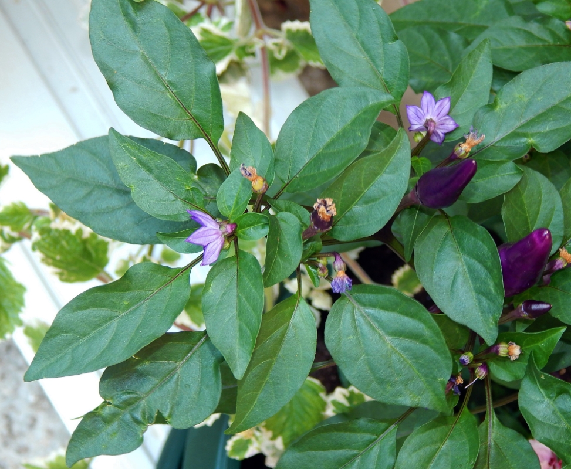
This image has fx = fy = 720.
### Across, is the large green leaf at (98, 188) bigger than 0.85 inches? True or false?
True

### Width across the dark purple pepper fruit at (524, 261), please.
0.7 inches wide.

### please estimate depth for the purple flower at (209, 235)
Roughly 9.4 inches.

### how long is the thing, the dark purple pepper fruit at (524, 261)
My estimate is 1.1 inches.

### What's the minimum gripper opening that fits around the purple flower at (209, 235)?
I'd put it at 0.7 inches.

